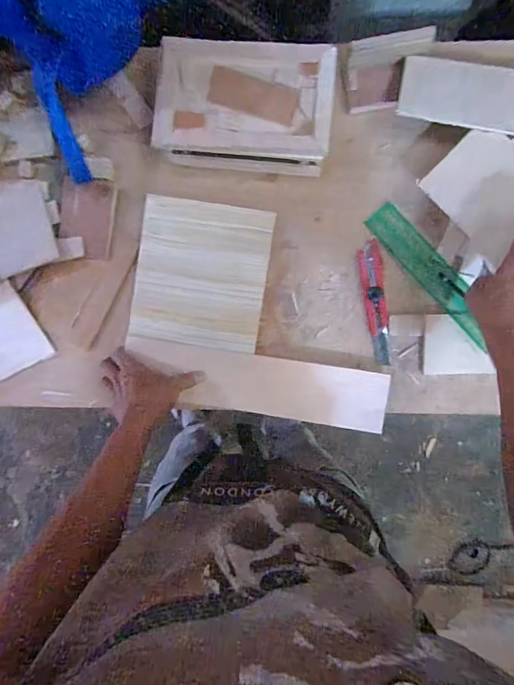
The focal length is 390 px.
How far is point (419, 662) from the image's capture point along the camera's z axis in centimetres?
19.3

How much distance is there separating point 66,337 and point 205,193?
301 mm

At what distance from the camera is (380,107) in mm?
556

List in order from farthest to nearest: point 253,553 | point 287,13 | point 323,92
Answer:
point 287,13 > point 323,92 > point 253,553

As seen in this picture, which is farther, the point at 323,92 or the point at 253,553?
the point at 323,92

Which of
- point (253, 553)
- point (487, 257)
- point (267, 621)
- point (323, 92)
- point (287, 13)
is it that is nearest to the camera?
point (267, 621)

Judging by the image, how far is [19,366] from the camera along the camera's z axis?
0.592 metres

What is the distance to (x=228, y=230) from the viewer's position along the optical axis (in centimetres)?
56.9

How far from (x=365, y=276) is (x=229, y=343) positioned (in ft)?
0.730

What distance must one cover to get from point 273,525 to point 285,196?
0.438 metres

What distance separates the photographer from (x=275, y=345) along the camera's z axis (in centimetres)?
58.5

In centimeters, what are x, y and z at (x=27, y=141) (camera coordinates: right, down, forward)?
(-33.3, -29.2, 56.7)

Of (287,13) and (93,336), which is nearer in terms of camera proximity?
(93,336)

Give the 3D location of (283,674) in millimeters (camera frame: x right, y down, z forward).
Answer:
(13, 163, 191)

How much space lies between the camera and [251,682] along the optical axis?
187 mm

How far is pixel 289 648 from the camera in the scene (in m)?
0.205

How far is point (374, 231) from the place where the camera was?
56.6 cm

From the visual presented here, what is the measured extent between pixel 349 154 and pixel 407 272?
0.189m

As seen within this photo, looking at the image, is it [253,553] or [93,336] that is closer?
[253,553]

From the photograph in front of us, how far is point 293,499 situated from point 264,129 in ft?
1.462

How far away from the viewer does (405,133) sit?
559 millimetres

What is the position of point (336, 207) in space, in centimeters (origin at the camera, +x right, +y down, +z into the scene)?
(11.6, -19.7, 57.0)

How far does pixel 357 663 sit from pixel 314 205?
52.3 cm
